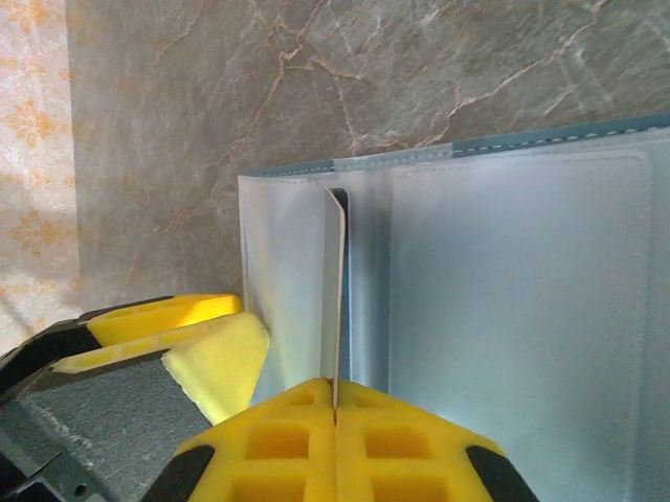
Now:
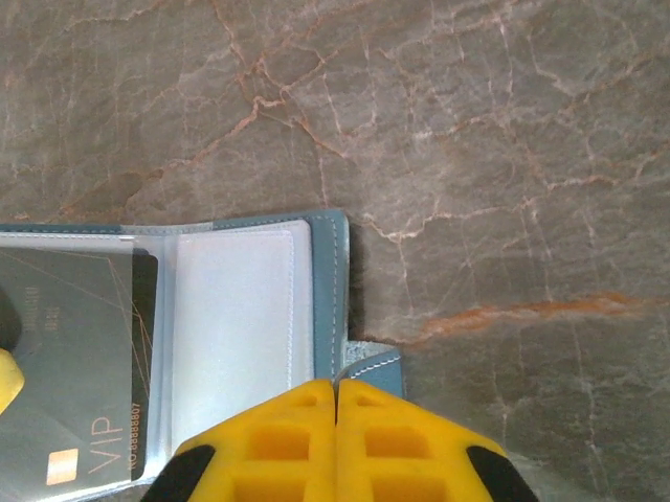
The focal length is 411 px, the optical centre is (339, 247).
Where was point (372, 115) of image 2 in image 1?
[377, 21]
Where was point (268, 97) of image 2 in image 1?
[289, 49]
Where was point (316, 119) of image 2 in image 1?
[329, 51]
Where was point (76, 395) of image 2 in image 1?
hidden
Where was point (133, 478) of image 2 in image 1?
hidden
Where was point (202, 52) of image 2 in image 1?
[236, 33]
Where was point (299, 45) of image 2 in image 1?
out of view
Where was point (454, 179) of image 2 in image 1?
[472, 53]
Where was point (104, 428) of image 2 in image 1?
hidden
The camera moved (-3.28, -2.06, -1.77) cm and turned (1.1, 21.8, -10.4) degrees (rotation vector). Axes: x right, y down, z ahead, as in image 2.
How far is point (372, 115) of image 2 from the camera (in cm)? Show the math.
Same point in image 1: (377, 21)
Lens distortion: small
With the camera's turn undone = (377, 21) rotated by (-1.1, -21.8, 10.4) degrees = (260, 23)
Shift in x = 260 - 372 = -112 px
Pixels from centre = 260 - 339 = -79 px
Depth = (focal length × move right - pixels from centre × move ahead) / shift = (411 × (-3.28) - (-79) × (-1.77)) / (-112) = (-1348.08 - 139.83) / (-112) = -1487.91 / (-112) = 13.3 cm
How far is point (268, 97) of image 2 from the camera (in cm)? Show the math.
Same point in image 1: (289, 49)
Lens distortion: small
With the camera's turn undone = (289, 49) rotated by (-1.1, -21.8, 10.4) degrees = (159, 16)
Shift in x = 159 - 268 = -109 px
Pixels from centre = 159 - 339 = -180 px
Depth = (focal length × move right - pixels from centre × move ahead) / shift = (411 × (-3.28) - (-180) × (-1.77)) / (-109) = (-1348.08 - 318.6) / (-109) = -1666.68 / (-109) = 15.3 cm
